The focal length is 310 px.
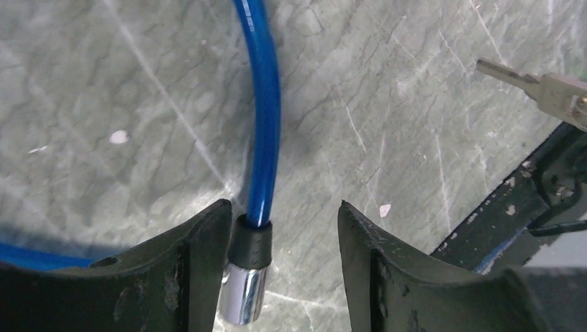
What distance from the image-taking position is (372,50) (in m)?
0.157

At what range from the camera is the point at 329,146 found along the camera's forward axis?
0.173 meters

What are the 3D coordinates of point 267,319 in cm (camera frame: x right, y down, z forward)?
(-1.8, 10.7, 21.5)

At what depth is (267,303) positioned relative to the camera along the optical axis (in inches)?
8.20

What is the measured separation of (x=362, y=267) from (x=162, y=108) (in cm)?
10.5

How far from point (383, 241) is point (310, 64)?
0.307 ft

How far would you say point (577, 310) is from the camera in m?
0.031

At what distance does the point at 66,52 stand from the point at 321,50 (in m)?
0.105

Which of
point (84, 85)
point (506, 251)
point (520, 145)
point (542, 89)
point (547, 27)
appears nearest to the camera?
point (542, 89)

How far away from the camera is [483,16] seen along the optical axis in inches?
6.72

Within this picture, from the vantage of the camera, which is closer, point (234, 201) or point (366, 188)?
point (234, 201)

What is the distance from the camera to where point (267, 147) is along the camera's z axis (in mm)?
149

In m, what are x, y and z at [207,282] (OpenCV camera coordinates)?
(-0.030, 0.041, 0.109)

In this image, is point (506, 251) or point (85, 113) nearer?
point (85, 113)

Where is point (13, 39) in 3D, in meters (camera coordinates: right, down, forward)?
(-0.100, -0.045, 0.111)

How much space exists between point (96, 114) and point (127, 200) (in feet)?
0.139

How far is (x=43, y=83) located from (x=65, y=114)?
1.3 centimetres

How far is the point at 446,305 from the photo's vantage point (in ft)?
0.154

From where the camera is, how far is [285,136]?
0.162 m

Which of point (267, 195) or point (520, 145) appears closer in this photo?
point (267, 195)

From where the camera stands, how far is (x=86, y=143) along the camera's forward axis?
5.21 inches

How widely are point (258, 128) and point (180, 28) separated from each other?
2.06 inches

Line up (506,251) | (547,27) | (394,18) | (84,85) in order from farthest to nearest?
(506,251) → (547,27) → (394,18) → (84,85)
